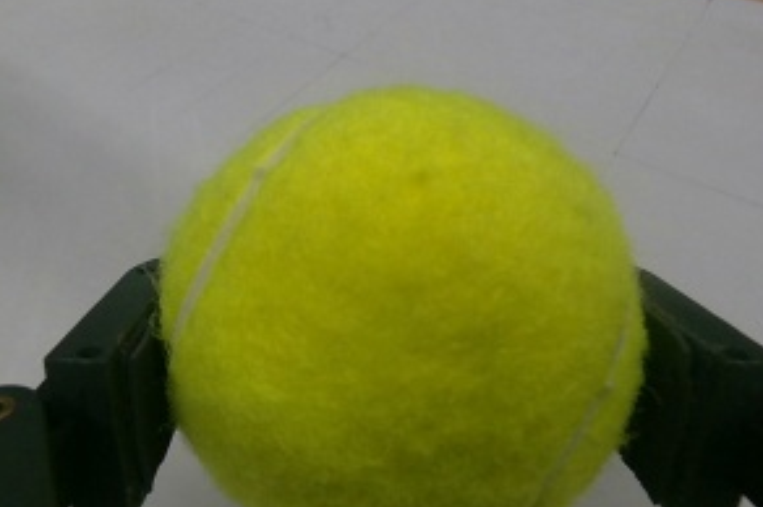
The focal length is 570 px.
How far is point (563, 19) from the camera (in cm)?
26.6
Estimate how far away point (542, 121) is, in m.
0.219
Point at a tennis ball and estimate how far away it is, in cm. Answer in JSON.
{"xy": [403, 327], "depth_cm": 4.9}
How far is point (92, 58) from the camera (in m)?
0.253
